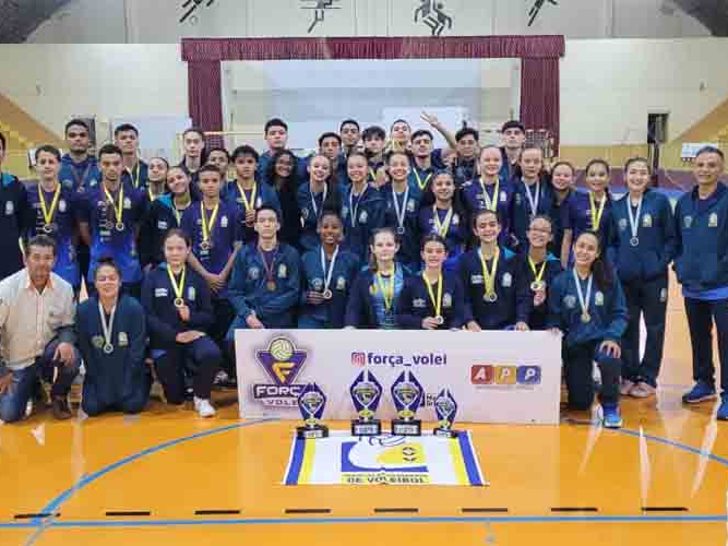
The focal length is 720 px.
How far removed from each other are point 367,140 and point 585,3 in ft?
59.8

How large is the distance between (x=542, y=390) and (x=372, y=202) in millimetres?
1924

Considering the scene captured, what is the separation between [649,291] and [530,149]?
4.54 ft

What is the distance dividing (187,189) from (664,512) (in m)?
3.83

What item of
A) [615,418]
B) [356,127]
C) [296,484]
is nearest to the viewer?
[296,484]

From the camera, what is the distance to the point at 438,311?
15.9ft

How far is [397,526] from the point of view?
10.9 ft

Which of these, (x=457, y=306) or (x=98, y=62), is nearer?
(x=457, y=306)

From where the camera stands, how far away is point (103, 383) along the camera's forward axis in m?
4.78

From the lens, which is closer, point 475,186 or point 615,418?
point 615,418

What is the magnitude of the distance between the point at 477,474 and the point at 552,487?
39 centimetres

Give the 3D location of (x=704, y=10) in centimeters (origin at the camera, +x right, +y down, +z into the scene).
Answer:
(1030, -795, 2220)

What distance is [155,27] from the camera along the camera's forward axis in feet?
72.4

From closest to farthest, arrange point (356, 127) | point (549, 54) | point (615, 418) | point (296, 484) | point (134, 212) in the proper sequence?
point (296, 484)
point (615, 418)
point (134, 212)
point (356, 127)
point (549, 54)

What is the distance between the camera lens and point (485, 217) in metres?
4.83

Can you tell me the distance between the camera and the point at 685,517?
11.3 ft

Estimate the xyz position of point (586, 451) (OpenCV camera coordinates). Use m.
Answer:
(1.29, 1.03, 4.21)

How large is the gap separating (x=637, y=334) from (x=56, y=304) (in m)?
4.05

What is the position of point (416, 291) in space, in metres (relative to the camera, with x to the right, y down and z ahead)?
(0.35, 0.12, 4.85)

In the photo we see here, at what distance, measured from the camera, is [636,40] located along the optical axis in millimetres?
21942

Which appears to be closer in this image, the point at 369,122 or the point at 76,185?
the point at 76,185

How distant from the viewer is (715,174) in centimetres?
478

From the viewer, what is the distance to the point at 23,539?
3.19 meters
